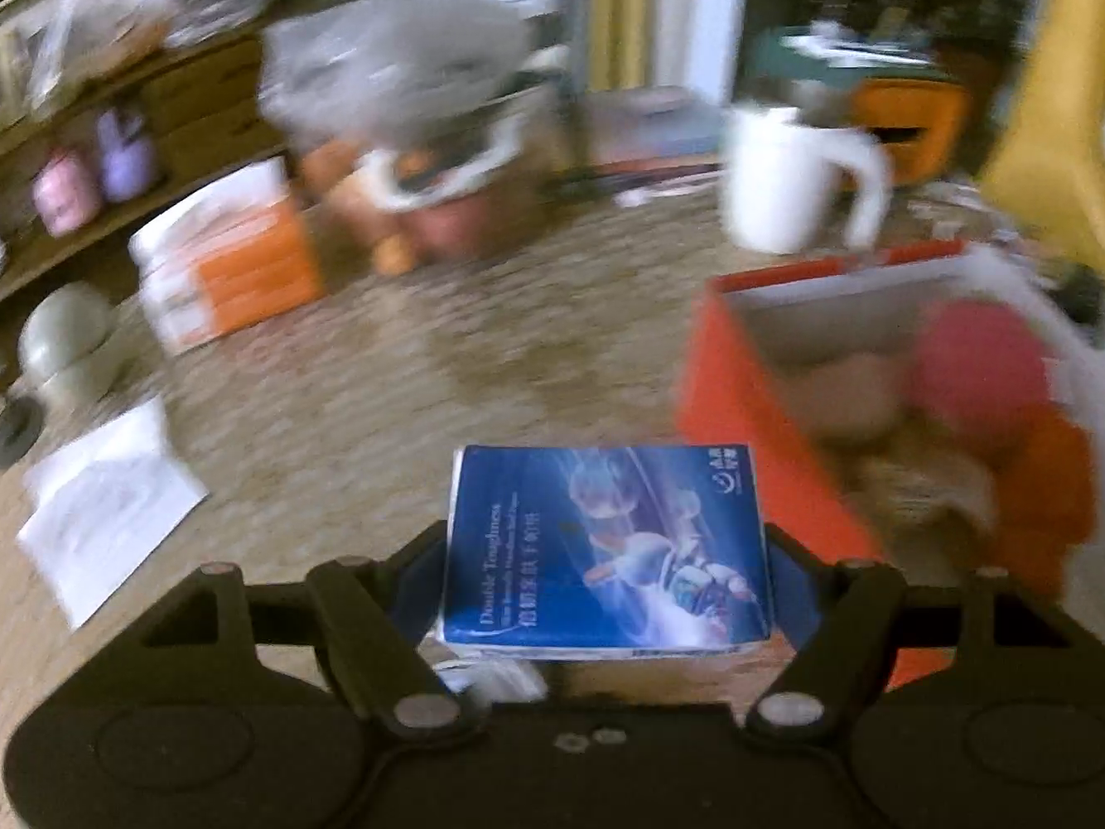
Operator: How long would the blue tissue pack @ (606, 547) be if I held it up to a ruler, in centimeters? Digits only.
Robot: 7
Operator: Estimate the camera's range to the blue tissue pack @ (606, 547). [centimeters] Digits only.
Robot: 13
